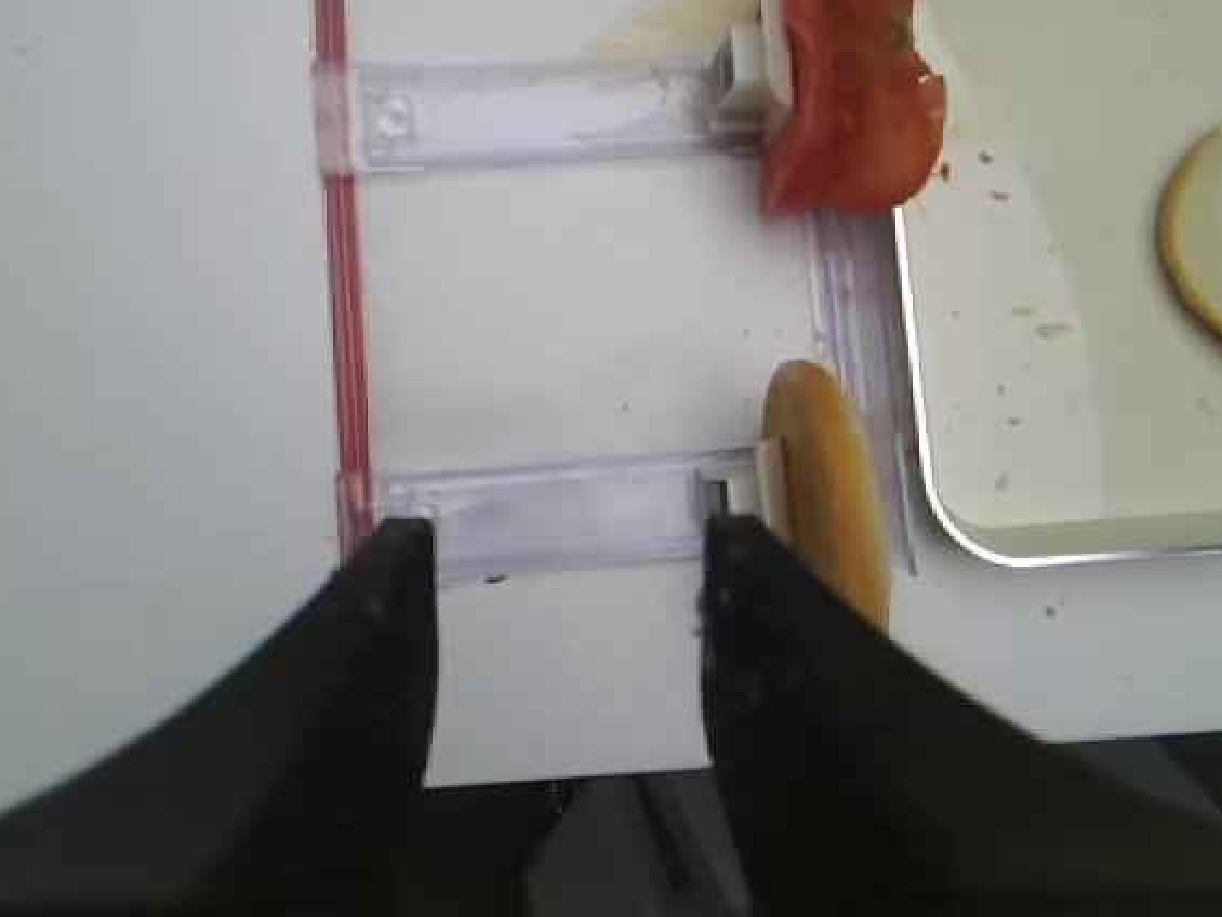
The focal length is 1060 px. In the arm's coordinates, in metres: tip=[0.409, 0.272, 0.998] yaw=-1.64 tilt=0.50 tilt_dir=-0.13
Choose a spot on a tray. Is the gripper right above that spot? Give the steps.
Tray: pixel (1088, 24)
Where the gripper would land: (537, 516)
Error right in the picture ~ 0.195 m
Error up in the picture ~ 0.171 m
Picture right, in the arm's axes = (cos(yaw), sin(yaw)) = (cos(-1.64), sin(-1.64)) = (-0.069, -0.998)
Picture up, in the arm's axes = (-sin(yaw), cos(yaw)) = (0.998, -0.069)
Move = error right * picture right + error up * picture up = 0.195 * (-0.069, -0.998) + 0.171 * (0.998, -0.069) = (0.157, -0.206) m
New position = tip + move = (0.409, 0.272) + (0.157, -0.206) = (0.566, 0.066) m
Length of the move = sqrt(0.157**2 + (-0.206)**2) = 0.259 m
Lined up (within 0.02 m)? 0.259 >= 0.02, so no
